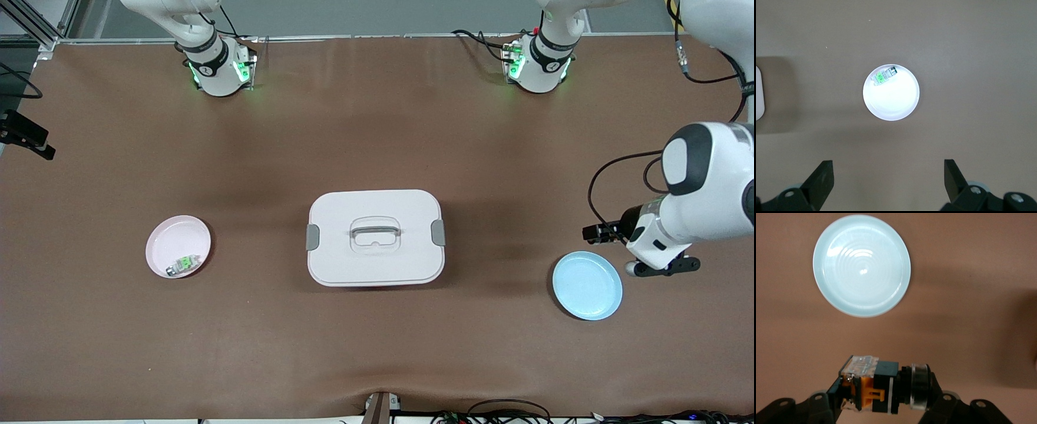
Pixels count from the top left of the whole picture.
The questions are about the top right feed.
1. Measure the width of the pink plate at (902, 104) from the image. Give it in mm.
Close to 185 millimetres.
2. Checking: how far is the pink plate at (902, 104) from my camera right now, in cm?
63.0 centimetres or so.
